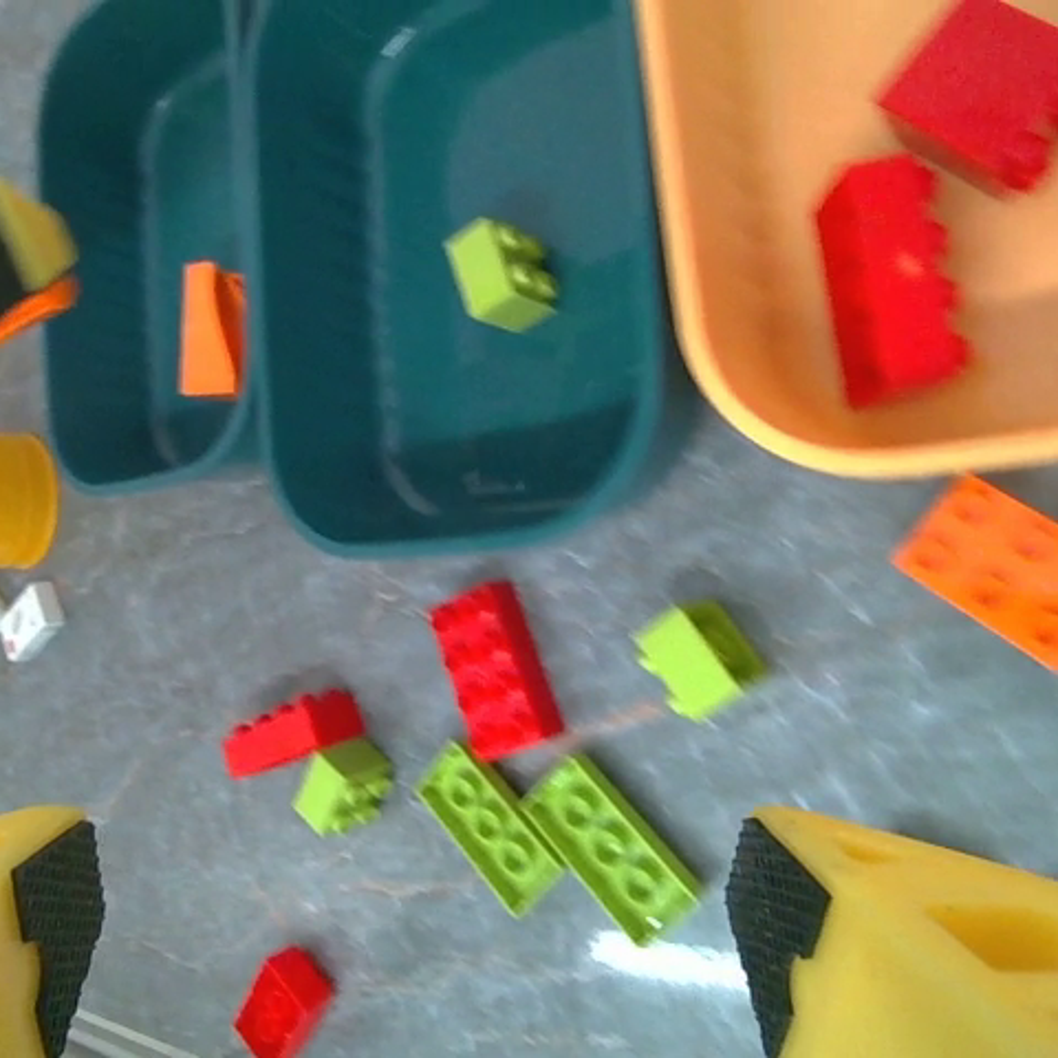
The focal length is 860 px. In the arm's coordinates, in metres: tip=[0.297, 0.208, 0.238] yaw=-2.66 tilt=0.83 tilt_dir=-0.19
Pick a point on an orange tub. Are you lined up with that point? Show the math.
Orange tub: at (732, 265)
Where the gripper would land if lowered vertically: (884, 653)
Error right in the image: about -0.030 m
Error up in the image: about 0.114 m
Image right, in the arm's axes = (cos(yaw), sin(yaw)) = (cos(-2.66), sin(-2.66)) = (-0.886, -0.463)
Image up, in the arm's axes = (-sin(yaw), cos(yaw)) = (0.463, -0.886)
Move = error right * image right + error up * image up = -0.030 * (-0.886, -0.463) + 0.114 * (0.463, -0.886) = (0.079, -0.087) m
Goal = tip + move = (0.297, 0.208) + (0.079, -0.087) = (0.376, 0.121) m
Length of the move = sqrt(0.079^2 + (-0.087)^2) = 0.118 m
Lined up (within 0.02 m)? 0.118 >= 0.02, so no
